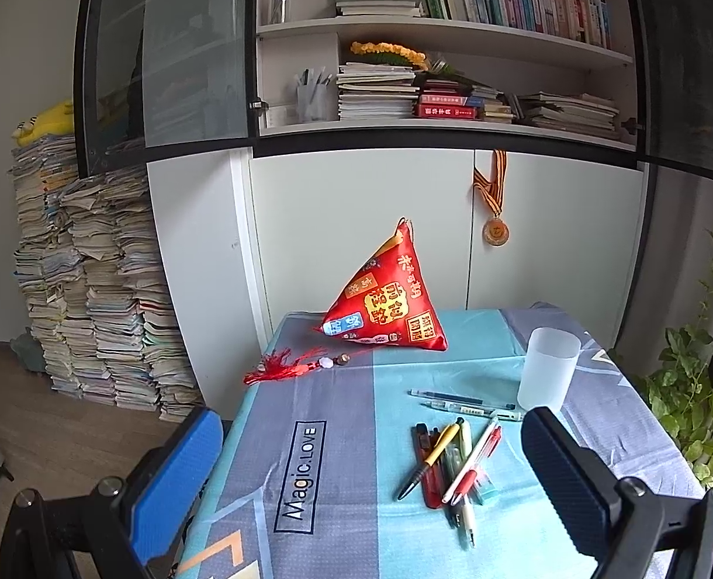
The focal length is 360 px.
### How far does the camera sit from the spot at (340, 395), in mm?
475 mm or so.

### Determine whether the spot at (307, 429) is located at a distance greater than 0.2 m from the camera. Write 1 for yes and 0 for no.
1

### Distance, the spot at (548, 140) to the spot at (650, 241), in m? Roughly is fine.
Roughly 0.46 m in a straight line.

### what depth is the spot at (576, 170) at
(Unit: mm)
742 mm, roughly.

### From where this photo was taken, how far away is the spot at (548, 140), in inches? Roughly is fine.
Roughly 29 in.

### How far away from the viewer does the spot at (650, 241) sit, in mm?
The spot at (650, 241) sits about 797 mm away.

